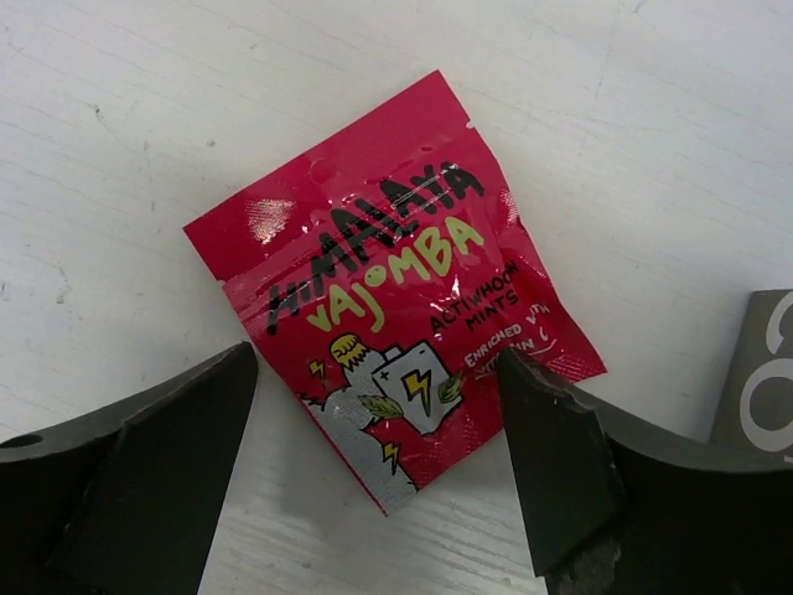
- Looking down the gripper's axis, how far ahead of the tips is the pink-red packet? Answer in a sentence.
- Counting only the direction the gripper points, the pink-red packet is ahead of the jaw tips by 1.4 cm.
